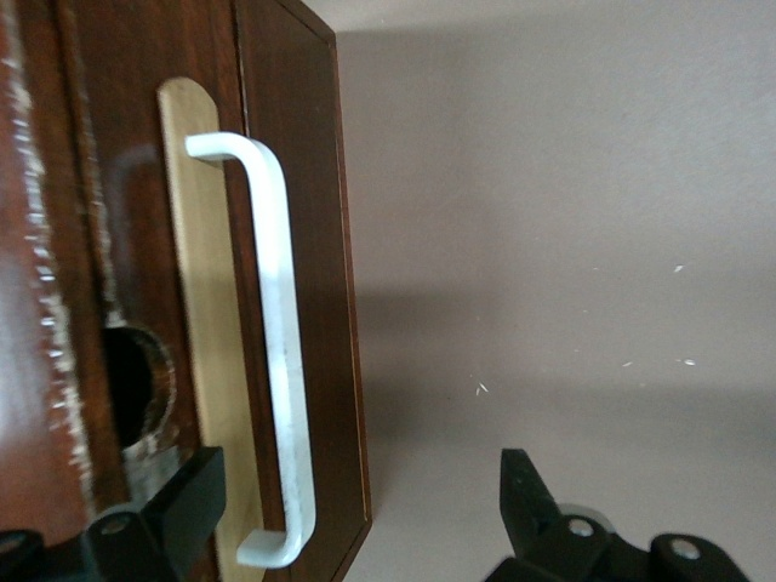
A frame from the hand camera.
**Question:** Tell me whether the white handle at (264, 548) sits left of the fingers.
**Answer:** yes

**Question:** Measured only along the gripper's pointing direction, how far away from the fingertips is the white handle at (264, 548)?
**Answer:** 0.6 inches

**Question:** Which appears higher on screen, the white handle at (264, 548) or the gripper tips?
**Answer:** the gripper tips

